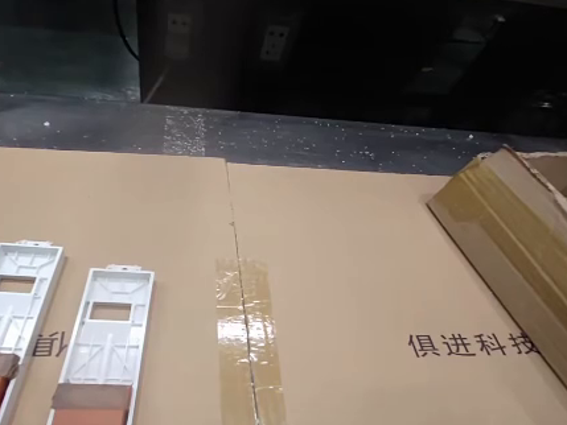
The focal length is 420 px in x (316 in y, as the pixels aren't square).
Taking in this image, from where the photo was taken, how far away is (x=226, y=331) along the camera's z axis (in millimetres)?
300

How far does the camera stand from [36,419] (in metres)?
0.221

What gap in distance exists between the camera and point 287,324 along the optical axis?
0.320m

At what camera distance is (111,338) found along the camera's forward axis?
269 millimetres

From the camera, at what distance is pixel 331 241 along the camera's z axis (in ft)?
1.338

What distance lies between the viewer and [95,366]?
0.250 m

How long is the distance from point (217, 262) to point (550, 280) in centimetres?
26.9

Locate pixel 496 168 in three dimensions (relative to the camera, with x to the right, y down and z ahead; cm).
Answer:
(18.5, -4.7, 42.5)

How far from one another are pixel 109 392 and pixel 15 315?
11.2cm

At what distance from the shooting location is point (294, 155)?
1.688ft

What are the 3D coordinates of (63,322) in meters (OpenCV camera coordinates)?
(-0.162, 0.106, 0.276)

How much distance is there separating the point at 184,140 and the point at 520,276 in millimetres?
378

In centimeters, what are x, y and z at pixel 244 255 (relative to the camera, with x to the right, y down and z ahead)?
(-3.6, 5.1, 36.5)

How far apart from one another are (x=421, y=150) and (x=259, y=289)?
36.1 centimetres

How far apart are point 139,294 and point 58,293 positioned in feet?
0.211

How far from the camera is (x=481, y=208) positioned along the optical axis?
1.401ft

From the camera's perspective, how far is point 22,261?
1.003ft
